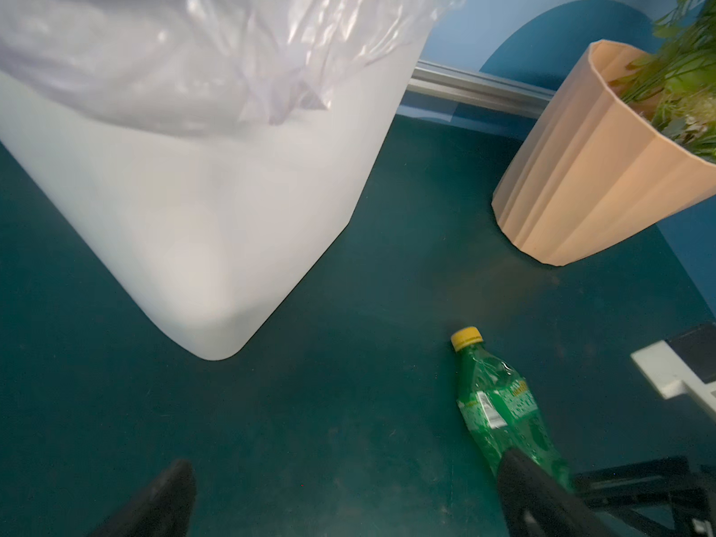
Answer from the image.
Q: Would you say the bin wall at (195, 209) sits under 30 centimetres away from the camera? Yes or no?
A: Yes
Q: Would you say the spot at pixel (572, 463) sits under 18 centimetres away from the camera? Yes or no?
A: No
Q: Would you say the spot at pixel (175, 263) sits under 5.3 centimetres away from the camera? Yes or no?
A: No
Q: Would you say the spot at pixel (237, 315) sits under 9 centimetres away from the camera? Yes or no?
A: No
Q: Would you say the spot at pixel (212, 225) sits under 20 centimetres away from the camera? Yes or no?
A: Yes
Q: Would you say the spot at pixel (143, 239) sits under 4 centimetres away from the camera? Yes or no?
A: No
